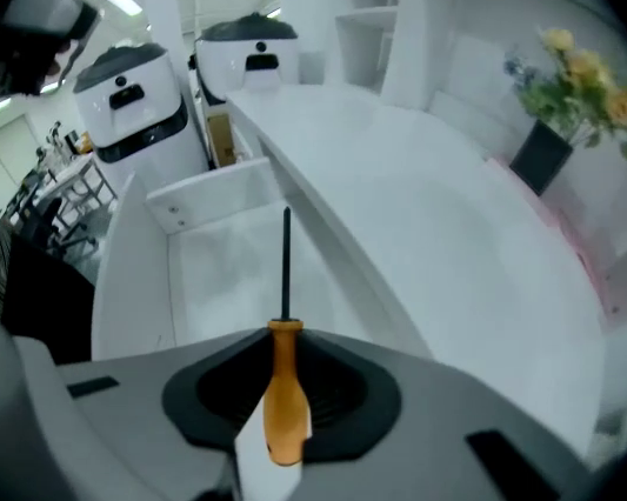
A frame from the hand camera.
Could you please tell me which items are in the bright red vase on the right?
The vase is black, and it holds flowers.

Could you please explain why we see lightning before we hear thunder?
Light travels much faster than sound, so the flash reaches us first.

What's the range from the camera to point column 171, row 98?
20.5 inches.

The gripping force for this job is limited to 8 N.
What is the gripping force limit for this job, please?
8 N

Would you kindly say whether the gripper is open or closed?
The gripper appears to be closed, holding the screwdriver.

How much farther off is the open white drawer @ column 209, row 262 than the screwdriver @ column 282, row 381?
5.1 inches.

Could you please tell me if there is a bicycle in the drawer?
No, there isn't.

